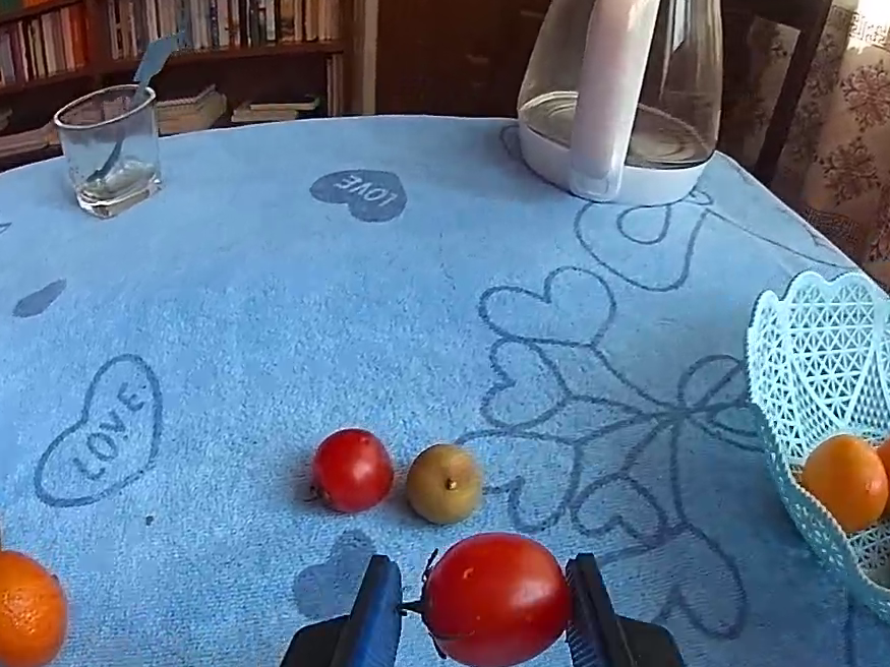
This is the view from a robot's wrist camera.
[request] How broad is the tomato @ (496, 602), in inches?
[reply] 1.1 in
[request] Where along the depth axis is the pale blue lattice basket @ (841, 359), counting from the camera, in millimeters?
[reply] 285 mm or so.
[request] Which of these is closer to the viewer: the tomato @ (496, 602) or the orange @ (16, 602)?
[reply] The closer one is the tomato.
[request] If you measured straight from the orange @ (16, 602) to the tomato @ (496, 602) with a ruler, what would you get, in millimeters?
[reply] Just about 150 mm.
